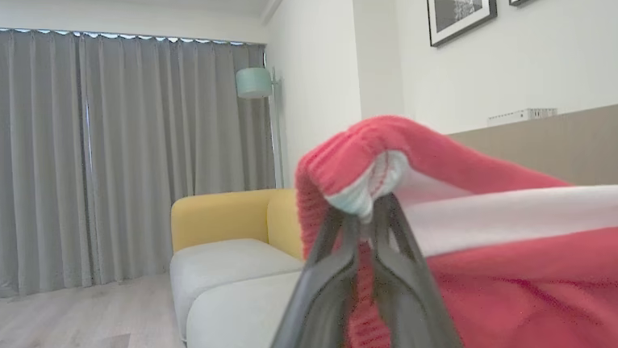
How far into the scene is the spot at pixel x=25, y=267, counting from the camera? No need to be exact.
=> 3.2 meters
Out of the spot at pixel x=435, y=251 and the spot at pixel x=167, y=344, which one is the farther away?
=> The spot at pixel x=167, y=344
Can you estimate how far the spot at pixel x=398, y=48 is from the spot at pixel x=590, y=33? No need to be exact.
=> 1.1 meters
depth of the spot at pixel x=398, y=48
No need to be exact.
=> 2.2 meters
